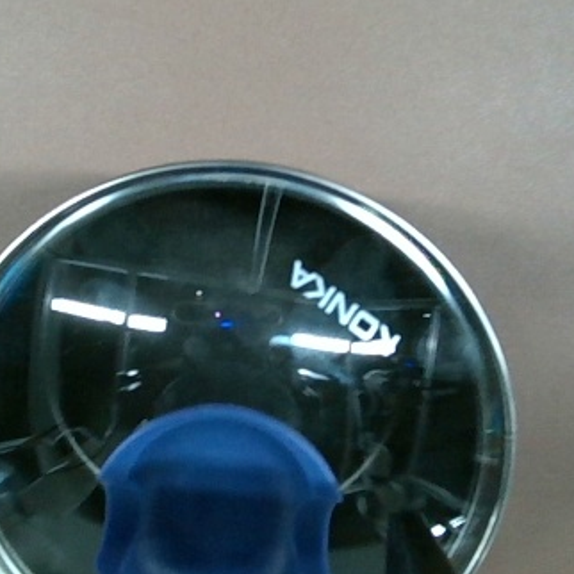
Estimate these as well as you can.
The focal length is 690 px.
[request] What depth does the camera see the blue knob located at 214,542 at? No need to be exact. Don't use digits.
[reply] Sixteen centimetres
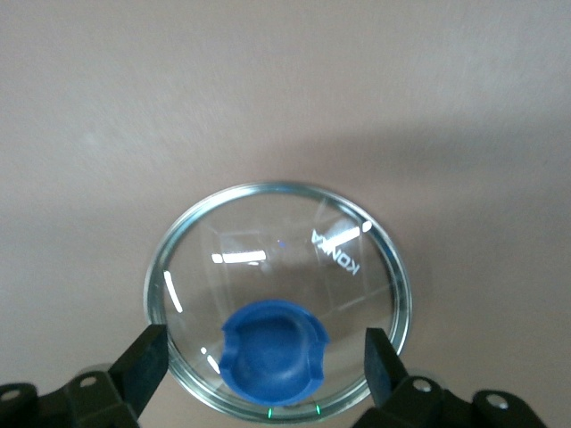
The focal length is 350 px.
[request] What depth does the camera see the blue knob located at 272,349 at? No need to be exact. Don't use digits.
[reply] Eighteen centimetres
